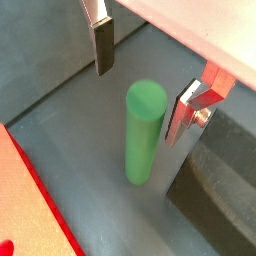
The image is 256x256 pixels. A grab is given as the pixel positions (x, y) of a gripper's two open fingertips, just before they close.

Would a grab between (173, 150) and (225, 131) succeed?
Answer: No

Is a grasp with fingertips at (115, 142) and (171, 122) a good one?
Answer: Yes

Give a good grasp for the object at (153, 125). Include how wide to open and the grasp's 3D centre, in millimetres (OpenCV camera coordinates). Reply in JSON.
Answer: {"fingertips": [[115, 121], [171, 135]], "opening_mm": 54, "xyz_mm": [17, 0, 147]}

